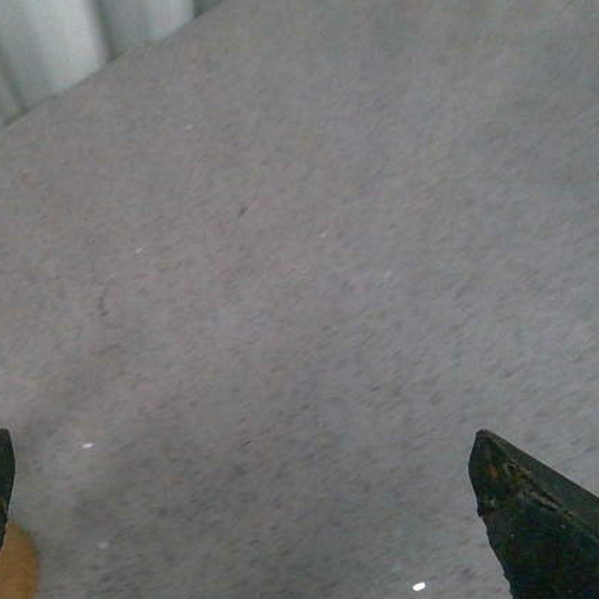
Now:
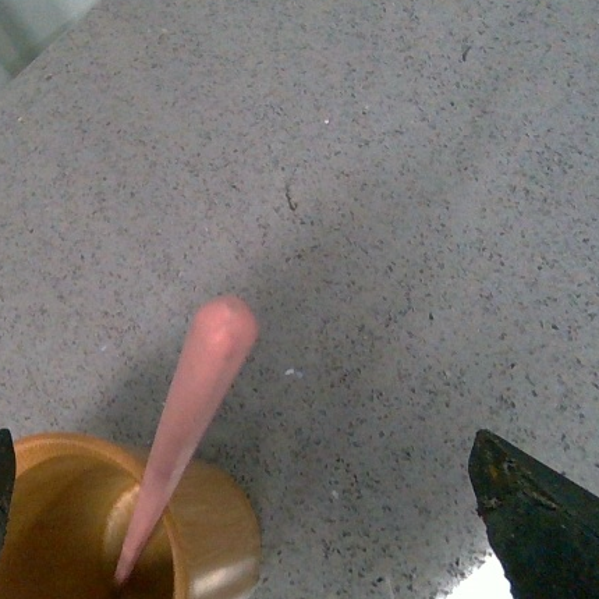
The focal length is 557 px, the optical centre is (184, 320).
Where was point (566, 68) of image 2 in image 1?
[305, 231]
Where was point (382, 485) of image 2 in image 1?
[140, 537]
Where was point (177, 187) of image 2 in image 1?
[17, 291]
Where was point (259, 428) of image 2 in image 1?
[50, 489]
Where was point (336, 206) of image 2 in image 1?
[135, 315]
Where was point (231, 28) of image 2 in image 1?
[79, 175]
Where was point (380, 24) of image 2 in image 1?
[186, 185]
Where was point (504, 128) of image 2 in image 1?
[261, 268]
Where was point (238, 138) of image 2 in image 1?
[71, 258]
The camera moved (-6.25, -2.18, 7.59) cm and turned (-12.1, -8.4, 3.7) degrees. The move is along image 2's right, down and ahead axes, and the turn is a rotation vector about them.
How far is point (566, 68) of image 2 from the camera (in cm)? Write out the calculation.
Same point in image 1: (305, 231)
Lens distortion: small
Without the rotation = (305, 231) rotated by (12.1, 8.4, -3.7) degrees = (394, 85)
Parallax in x = 394 − 566 = -172 px
Pixels from centre = 394 − 184 = 210 px
Depth = (focal length × move right − pixels from centre × move ahead) ÷ parallax = (557 × (-6.25) − 210 × 7.59) ÷ (-172) = (-3481.25 − 1593.9) ÷ (-172) = -5075.15 ÷ (-172) = 29.5 cm
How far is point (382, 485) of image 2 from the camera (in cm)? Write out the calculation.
Same point in image 1: (140, 537)
Lens distortion: small
Without the rotation = (140, 537) rotated by (12.1, 8.4, -3.7) degrees = (232, 410)
Parallax in x = 232 − 382 = -150 px
Pixels from centre = 232 − 184 = 48 px
Depth = (focal length × move right − pixels from centre × move ahead) ÷ parallax = (557 × (-6.25) − 48 × 7.59) ÷ (-150) = (-3481.25 − 364.32) ÷ (-150) = -3845.57 ÷ (-150) = 25.6 cm
